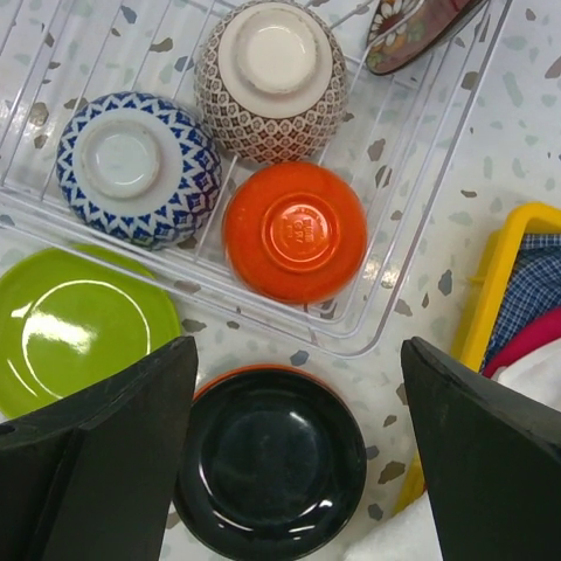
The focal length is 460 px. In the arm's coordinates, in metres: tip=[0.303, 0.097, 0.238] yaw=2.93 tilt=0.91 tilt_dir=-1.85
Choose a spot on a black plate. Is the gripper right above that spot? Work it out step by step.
Black plate: at (272, 473)
Spot straight below the gripper: (274, 318)
Gap right in the picture ≈ -0.002 m
Gap up in the picture ≈ -0.121 m
Picture right, in the arm's axes = (cos(yaw), sin(yaw)) = (cos(2.93), sin(2.93)) = (-0.978, 0.210)
Picture up, in the arm's axes = (-sin(yaw), cos(yaw)) = (-0.210, -0.978)
Move = gap right * picture right + gap up * picture up = -0.002 * (-0.978, 0.210) + (-0.121) * (-0.210, -0.978) = (0.027, 0.118) m
New position = tip + move = (0.303, 0.097) + (0.027, 0.118) = (0.330, 0.215) m
Distance to move = sqrt(0.027^2 + 0.118^2) = 0.121 m
Lined up (within 0.02 m)? 0.121 >= 0.02, so no
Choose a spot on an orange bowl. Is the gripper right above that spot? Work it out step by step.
Orange bowl: at (296, 224)
Spot straight below the gripper: (274, 318)
Gap right in the picture ≈ 0.011 m
Gap up in the picture ≈ 0.063 m
Picture right, in the arm's axes = (cos(yaw), sin(yaw)) = (cos(2.93), sin(2.93)) = (-0.978, 0.210)
Picture up, in the arm's axes = (-sin(yaw), cos(yaw)) = (-0.210, -0.978)
Move = gap right * picture right + gap up * picture up = 0.011 * (-0.978, 0.210) + 0.063 * (-0.210, -0.978) = (-0.024, -0.059) m
New position = tip + move = (0.303, 0.097) + (-0.024, -0.059) = (0.279, 0.038) m
Distance to move = sqrt((-0.024)^2 + (-0.059)^2) = 0.064 m
Lined up (within 0.02 m)? 0.064 >= 0.02, so no
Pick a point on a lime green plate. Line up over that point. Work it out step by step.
Lime green plate: at (64, 321)
Spot straight below the gripper: (274, 318)
Gap right in the picture ≈ -0.163 m
Gap up in the picture ≈ -0.002 m
Picture right, in the arm's axes = (cos(yaw), sin(yaw)) = (cos(2.93), sin(2.93)) = (-0.978, 0.210)
Picture up, in the arm's axes = (-sin(yaw), cos(yaw)) = (-0.210, -0.978)
Move = gap right * picture right + gap up * picture up = -0.163 * (-0.978, 0.210) + (-0.002) * (-0.210, -0.978) = (0.160, -0.032) m
New position = tip + move = (0.303, 0.097) + (0.160, -0.032) = (0.463, 0.065) m
Distance to move = sqrt(0.160^2 + (-0.032)^2) = 0.163 m
Lined up before moving (within 0.02 m)? 0.163 >= 0.02, so no
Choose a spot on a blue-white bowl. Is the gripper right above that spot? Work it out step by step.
Blue-white bowl: at (137, 163)
Spot straight below the gripper: (274, 318)
Gap right in the picture ≈ -0.088 m
Gap up in the picture ≈ 0.100 m
Picture right, in the arm's axes = (cos(yaw), sin(yaw)) = (cos(2.93), sin(2.93)) = (-0.978, 0.210)
Picture up, in the arm's axes = (-sin(yaw), cos(yaw)) = (-0.210, -0.978)
Move = gap right * picture right + gap up * picture up = -0.088 * (-0.978, 0.210) + 0.100 * (-0.210, -0.978) = (0.065, -0.116) m
New position = tip + move = (0.303, 0.097) + (0.065, -0.116) = (0.368, -0.019) m
Distance to move = sqrt(0.065^2 + (-0.116)^2) = 0.133 m
Lined up (within 0.02 m)? 0.133 >= 0.02, so no
